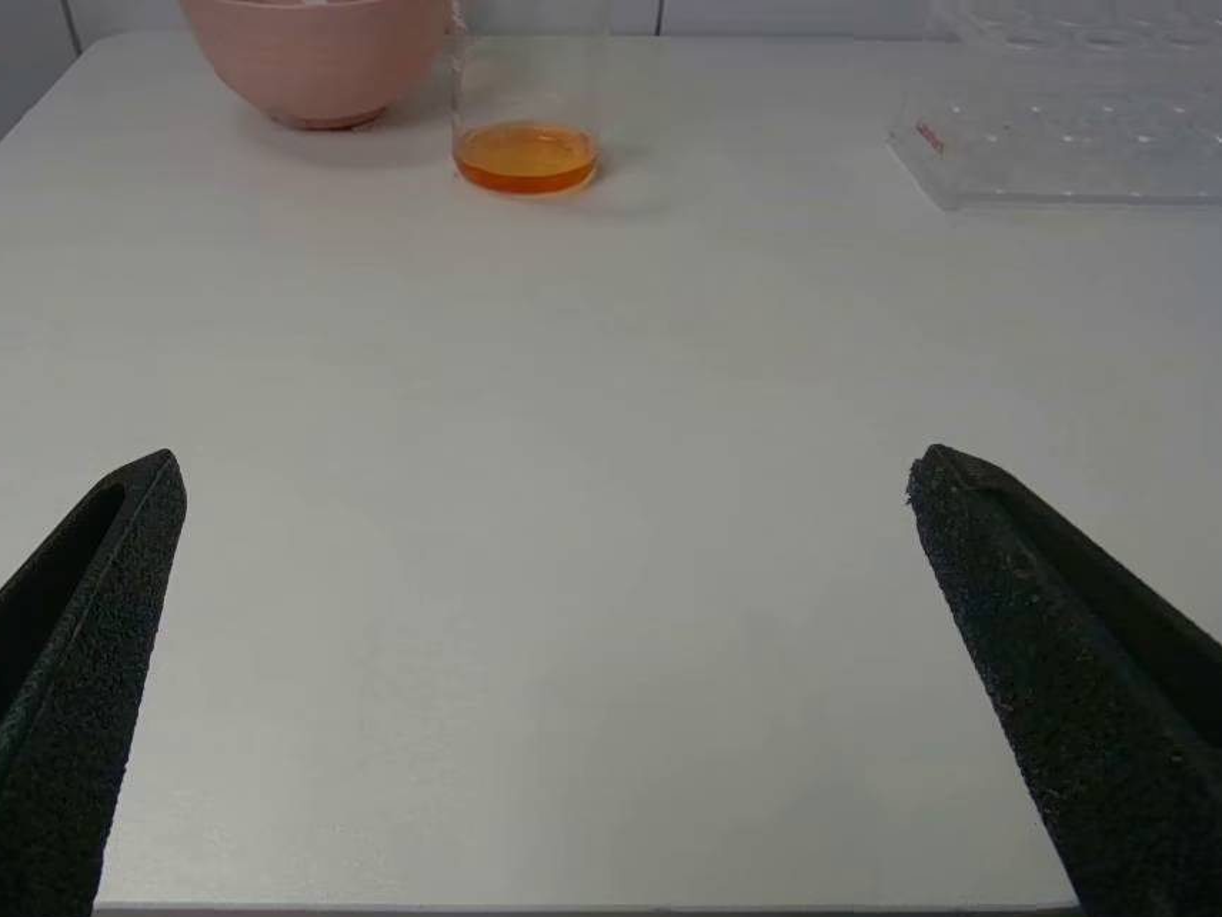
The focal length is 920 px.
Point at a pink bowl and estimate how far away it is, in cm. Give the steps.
Position in the image: (317, 57)
Opposite edges: (210, 64), (434, 64)
Size in the image = 434 - 210 = 224 px
True size: about 11.7 cm
Depth = focal length * true size / size in the image = 920 * 11.7 / 224 = 48.1 cm
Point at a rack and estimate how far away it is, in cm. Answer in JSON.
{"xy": [1131, 136], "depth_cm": 44.3}
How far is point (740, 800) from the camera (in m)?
0.227
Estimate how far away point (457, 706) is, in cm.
24.7
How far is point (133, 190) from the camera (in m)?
0.457
